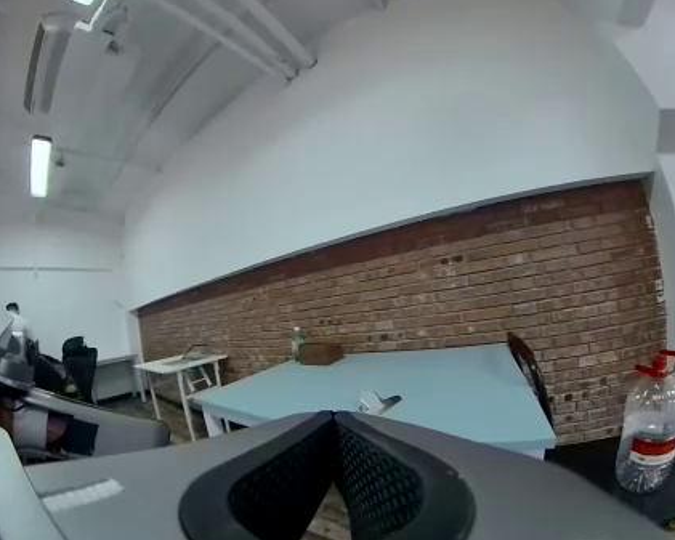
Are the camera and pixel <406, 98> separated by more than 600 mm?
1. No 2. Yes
2
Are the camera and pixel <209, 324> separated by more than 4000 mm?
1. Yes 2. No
2
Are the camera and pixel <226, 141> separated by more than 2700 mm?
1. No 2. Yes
1
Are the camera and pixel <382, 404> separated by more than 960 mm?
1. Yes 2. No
2
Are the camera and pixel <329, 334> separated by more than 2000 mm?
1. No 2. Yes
1
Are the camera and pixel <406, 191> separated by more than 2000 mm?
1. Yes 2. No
2
